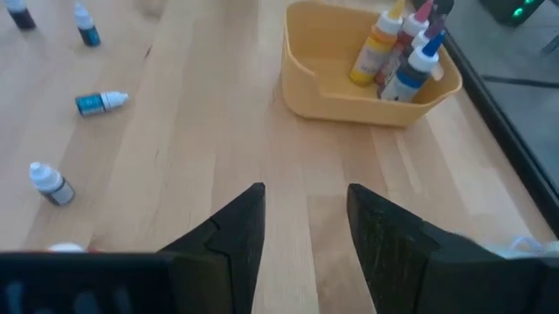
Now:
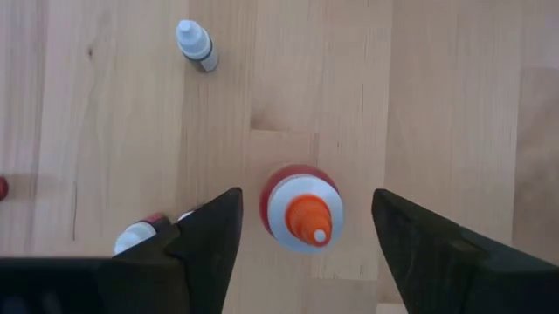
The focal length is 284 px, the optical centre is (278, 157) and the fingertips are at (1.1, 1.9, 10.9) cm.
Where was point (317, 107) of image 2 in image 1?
[149, 232]
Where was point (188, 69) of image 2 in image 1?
[44, 203]
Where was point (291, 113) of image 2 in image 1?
[126, 237]
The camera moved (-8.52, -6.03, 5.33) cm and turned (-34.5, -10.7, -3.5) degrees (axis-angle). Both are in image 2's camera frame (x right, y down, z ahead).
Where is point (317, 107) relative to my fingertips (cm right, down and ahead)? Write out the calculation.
In image 1: (149, 232)
Lens distortion: small
With the camera's turn undone = (149, 232) rotated by (34.5, 10.7, 3.5) degrees = (208, 49)
Disparity in x = 208 − 317 = -109 px
Pixels from centre = 208 − 278 = -70 px
Depth = (focal length × move right − pixels from centre × move ahead) ÷ disparity = (284 × (-8.52) − (-70) × 5.33) ÷ (-109) = (-2419.68 − (-373.1)) ÷ (-109) = -2046.58 ÷ (-109) = 18.8 cm
Right of the camera = (x − centre x) × depth ÷ focal length = (317 − 278) × 18.8 ÷ 284 = 2.6 cm
Down from the camera = (y − centre y) × depth ÷ focal length = (107 − 157) × 18.8 ÷ 284 = -3.3 cm
Offset = (right, down, depth) − fingertips = (2.6, -3.3, 18.8) − (1.1, 1.9, 10.9) = (1.5, -5.2, 7.9) cm
Would the fingertips close on that exact spot? no
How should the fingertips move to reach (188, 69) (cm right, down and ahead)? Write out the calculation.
In image 1: (44, 203)
Lens distortion: small
With the camera's turn undone = (44, 203) rotated by (34.5, 10.7, 3.5) degrees = (108, 15)
Disparity in x = 108 − 188 = -80 px
Pixels from centre = 108 − 278 = -170 px
Depth = (focal length × move right − pixels from centre × move ahead) ÷ disparity = (284 × (-8.52) − (-170) × 5.33) ÷ (-80) = (-2419.68 − (-906.1)) ÷ (-80) = -1513.58 ÷ (-80) = 18.9 cm
Right of the camera = (x − centre x) × depth ÷ focal length = (188 − 278) × 18.9 ÷ 284 = -6.0 cm
Down from the camera = (y − centre y) × depth ÷ focal length = (69 − 157) × 18.9 ÷ 284 = -5.9 cm
Offset = (right, down, depth) − fingertips = (-6.0, -5.9, 18.9) − (1.1, 1.9, 10.9) = (-7.1, -7.8, 8.0) cm
Would the fingertips close on that exact spot? no
